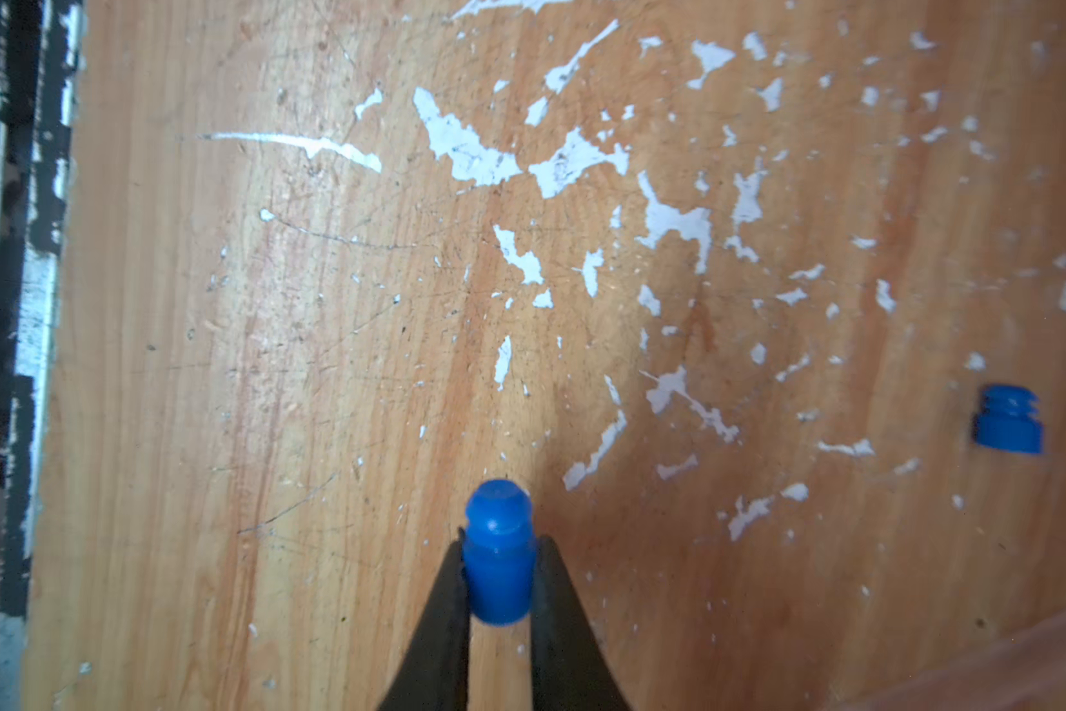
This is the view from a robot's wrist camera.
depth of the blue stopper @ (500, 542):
0.083 m
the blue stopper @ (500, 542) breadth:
0.014 m
